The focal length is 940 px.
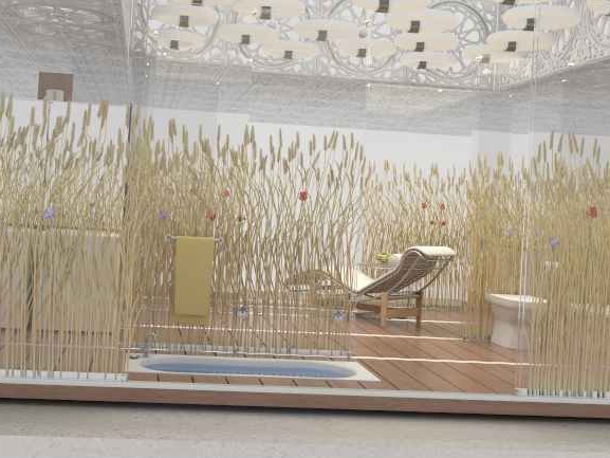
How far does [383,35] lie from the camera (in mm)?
12376

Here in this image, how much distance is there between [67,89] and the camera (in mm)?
5591

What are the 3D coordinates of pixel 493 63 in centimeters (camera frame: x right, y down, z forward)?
(172, -151, 865)

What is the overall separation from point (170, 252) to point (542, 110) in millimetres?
2835

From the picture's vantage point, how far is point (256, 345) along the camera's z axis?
711 centimetres

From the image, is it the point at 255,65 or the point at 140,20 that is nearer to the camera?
the point at 140,20

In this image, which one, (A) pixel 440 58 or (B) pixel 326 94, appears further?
(A) pixel 440 58

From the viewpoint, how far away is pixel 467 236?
28.7 ft

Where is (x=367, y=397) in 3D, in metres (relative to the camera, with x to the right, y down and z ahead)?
(0.39, 1.06, 6.00)

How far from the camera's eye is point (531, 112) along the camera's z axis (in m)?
6.17

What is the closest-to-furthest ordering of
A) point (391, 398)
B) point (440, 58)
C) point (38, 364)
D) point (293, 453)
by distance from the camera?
point (293, 453)
point (38, 364)
point (391, 398)
point (440, 58)

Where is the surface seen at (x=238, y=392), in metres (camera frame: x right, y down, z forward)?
(-0.42, 1.02, 5.86)

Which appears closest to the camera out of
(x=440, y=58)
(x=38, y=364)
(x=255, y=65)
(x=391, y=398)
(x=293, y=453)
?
(x=293, y=453)

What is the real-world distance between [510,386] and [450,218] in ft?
16.1

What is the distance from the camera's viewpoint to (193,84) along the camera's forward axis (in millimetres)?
6957

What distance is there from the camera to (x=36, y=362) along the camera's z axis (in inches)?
221

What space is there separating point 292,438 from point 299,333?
187 centimetres

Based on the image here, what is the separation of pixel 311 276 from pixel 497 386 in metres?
1.59

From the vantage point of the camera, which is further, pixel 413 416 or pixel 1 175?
pixel 413 416

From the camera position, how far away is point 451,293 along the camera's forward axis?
37.0 ft

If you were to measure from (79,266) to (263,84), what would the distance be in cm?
220

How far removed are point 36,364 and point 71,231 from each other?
83 cm

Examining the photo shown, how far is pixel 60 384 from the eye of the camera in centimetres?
567
